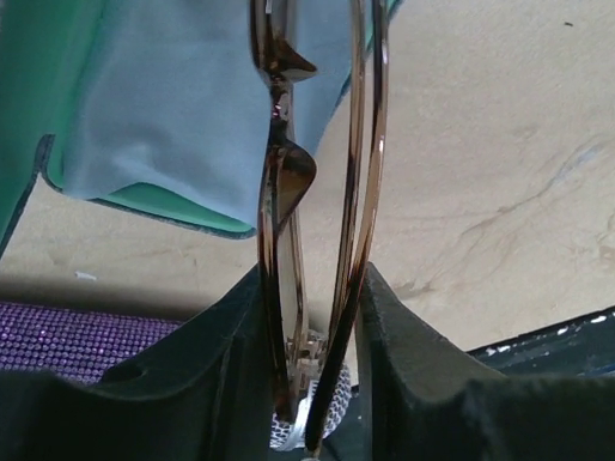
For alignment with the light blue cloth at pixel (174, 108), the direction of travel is left.
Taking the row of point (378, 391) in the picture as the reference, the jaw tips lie above it.
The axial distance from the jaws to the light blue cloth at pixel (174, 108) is 2.6 centimetres.
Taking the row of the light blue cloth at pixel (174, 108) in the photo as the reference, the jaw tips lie below it.
